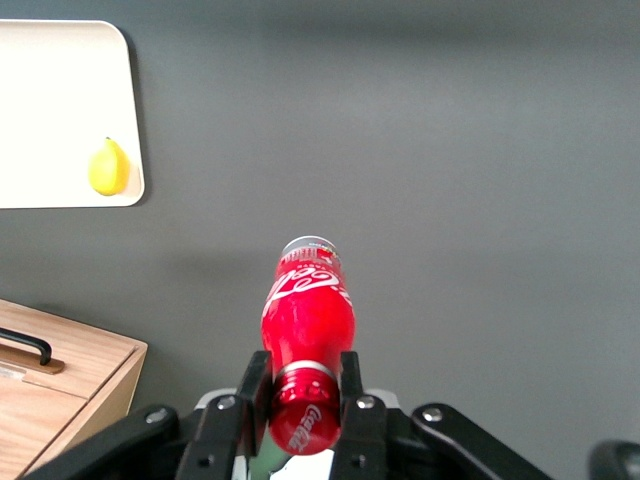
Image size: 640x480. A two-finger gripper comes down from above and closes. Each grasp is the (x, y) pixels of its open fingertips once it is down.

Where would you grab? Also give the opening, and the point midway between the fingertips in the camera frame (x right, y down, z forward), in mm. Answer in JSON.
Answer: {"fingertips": [[85, 168], [139, 167]], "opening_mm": 81, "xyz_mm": [-324, -111, 586]}

